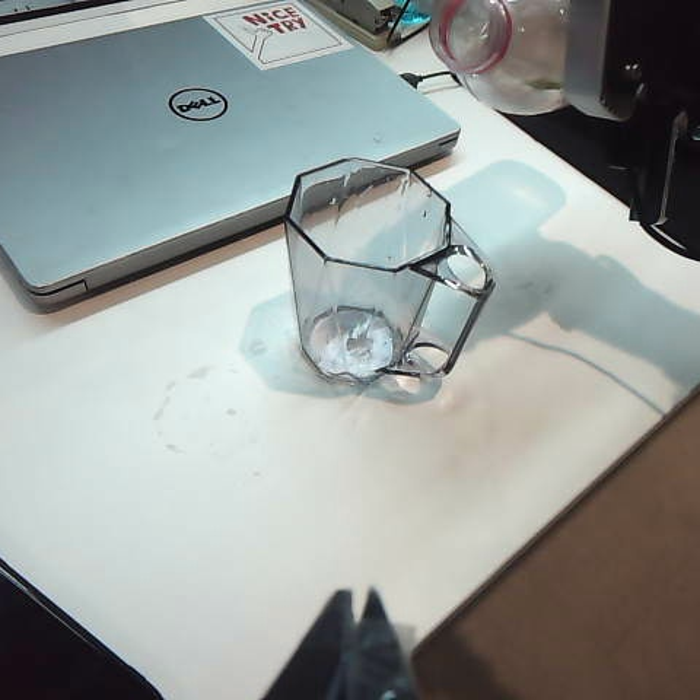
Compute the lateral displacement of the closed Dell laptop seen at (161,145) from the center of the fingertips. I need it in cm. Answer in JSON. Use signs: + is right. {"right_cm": -16.7}
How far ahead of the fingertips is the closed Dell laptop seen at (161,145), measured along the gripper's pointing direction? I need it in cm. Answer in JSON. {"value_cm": 38.7}
